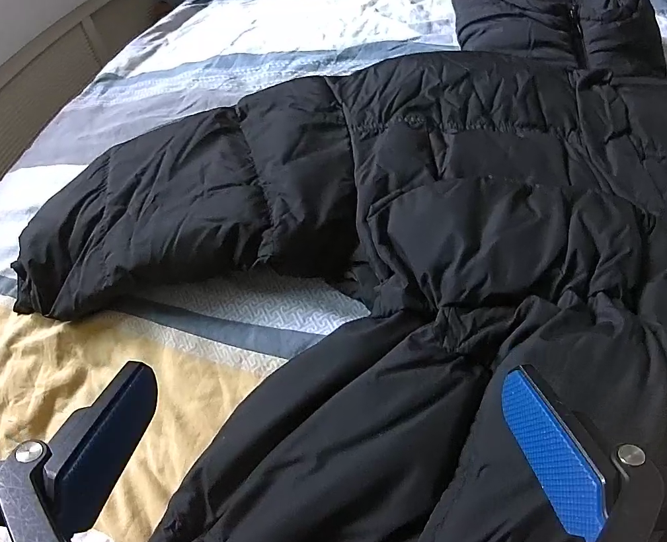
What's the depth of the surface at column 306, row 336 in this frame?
26.5 centimetres
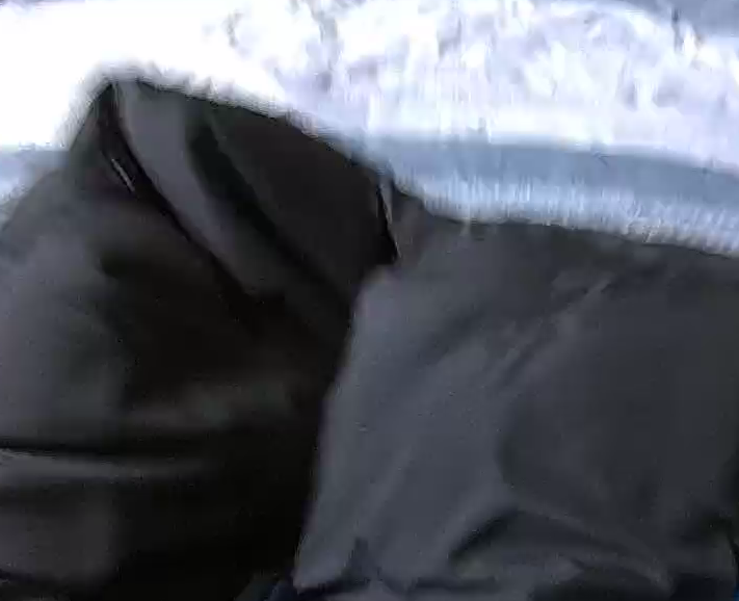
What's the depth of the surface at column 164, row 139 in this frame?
14.8 centimetres
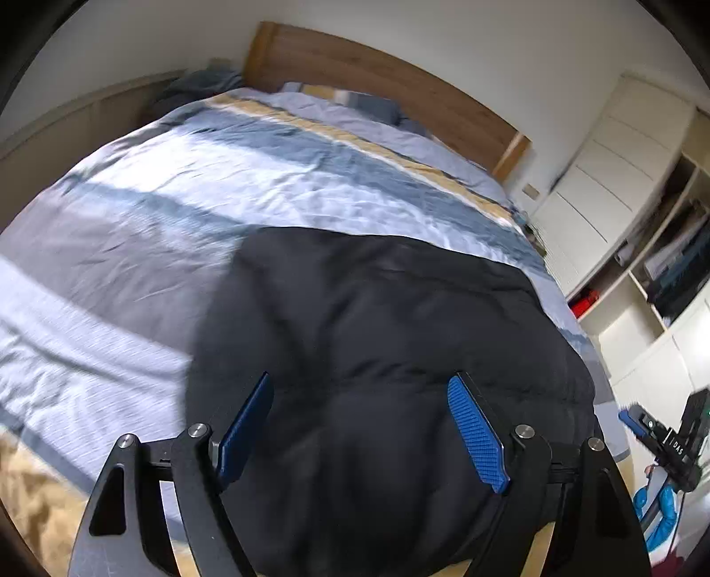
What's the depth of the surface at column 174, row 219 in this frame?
36.0 centimetres
